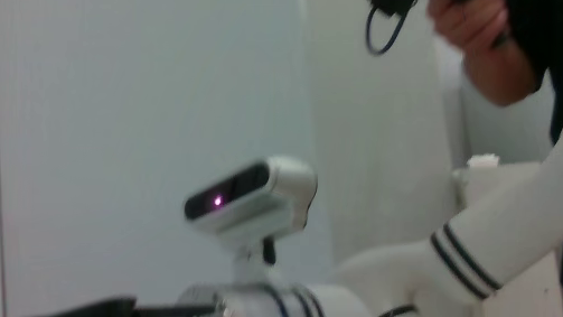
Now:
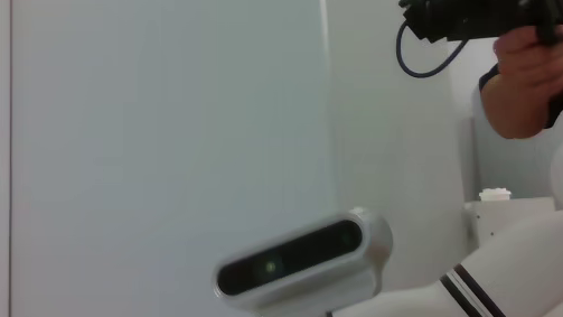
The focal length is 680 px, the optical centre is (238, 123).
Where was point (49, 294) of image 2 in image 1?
[40, 272]
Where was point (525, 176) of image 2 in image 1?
[514, 142]
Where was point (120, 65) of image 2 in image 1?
[100, 44]
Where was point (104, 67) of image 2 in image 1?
[85, 47]
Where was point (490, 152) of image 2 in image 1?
[480, 120]
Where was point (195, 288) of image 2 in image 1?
[183, 261]
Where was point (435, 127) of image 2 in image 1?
[422, 96]
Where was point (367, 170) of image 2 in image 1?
[356, 142]
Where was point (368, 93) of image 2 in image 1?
[355, 65]
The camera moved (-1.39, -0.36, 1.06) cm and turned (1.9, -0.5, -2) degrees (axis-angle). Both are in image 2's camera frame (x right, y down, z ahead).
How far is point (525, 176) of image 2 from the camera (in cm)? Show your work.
In image 1: (514, 142)
Lens distortion: small
With the camera's turn undone = (514, 142) rotated by (-1.9, 0.5, 2) degrees = (520, 174)
Disparity in x = 520 − 525 = -5 px, too small to triangulate
Depth by eye ≈ 317.2 cm
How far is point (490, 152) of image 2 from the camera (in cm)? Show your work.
In image 1: (480, 120)
Lens distortion: small
With the camera's turn undone = (480, 120) rotated by (-1.9, 0.5, 2) degrees = (486, 151)
Disparity in x = 486 − 490 = -4 px, too small to triangulate
Depth by eye ≈ 344.0 cm
